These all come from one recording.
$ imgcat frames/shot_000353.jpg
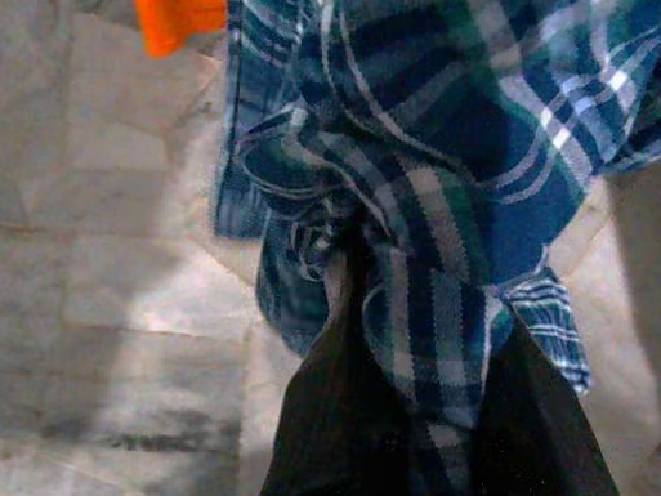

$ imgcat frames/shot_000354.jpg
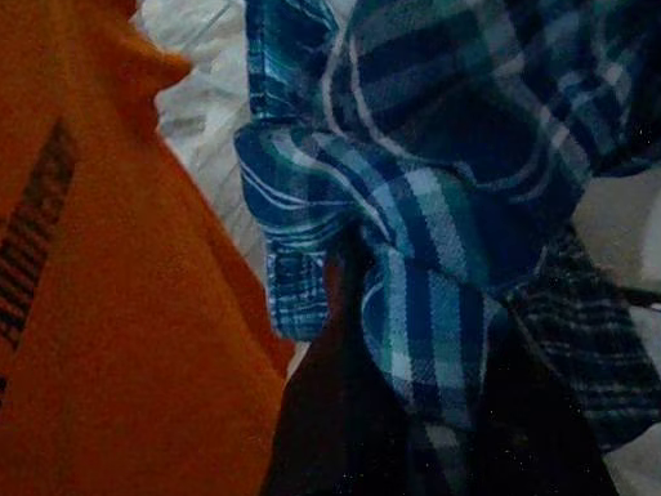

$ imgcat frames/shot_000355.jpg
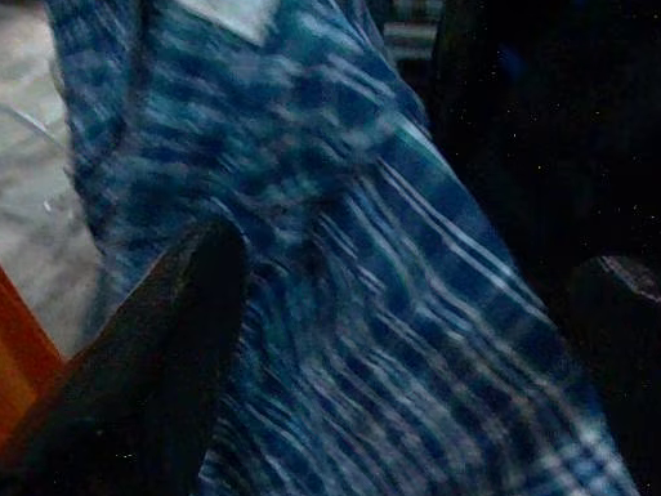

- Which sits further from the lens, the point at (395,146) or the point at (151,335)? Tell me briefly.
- Farther: the point at (395,146)
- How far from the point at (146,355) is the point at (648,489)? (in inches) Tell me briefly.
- Approximately 3 in.
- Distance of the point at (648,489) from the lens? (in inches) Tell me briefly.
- The point at (648,489) sits about 3 in away.
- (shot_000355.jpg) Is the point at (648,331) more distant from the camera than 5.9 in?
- No
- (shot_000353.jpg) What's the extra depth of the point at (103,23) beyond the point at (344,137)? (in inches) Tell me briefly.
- Roughly 39 in.
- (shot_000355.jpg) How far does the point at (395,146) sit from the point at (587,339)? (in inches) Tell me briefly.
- About 3 in, straight-line.
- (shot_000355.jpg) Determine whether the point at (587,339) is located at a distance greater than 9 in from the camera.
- No
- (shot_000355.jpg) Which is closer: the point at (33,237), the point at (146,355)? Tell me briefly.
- The point at (146,355) is in front.
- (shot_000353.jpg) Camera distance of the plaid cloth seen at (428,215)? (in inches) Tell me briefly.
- Its depth is about 2 in.
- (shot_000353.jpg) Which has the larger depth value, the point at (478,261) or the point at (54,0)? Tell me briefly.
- The point at (54,0) is further away.
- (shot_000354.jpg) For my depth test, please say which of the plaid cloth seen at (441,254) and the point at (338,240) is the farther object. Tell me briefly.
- The point at (338,240) is farther.
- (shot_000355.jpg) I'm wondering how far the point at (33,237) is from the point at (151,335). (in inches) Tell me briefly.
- Best guess: 53 in.
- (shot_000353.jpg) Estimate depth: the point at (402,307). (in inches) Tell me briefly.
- Depth: 2 in.
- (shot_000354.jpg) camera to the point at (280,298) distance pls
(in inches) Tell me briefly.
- Its depth is about 6 in.
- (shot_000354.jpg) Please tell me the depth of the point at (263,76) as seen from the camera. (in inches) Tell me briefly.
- About 5 in.
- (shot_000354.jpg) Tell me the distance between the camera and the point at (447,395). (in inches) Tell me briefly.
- Estimated at 2 in.
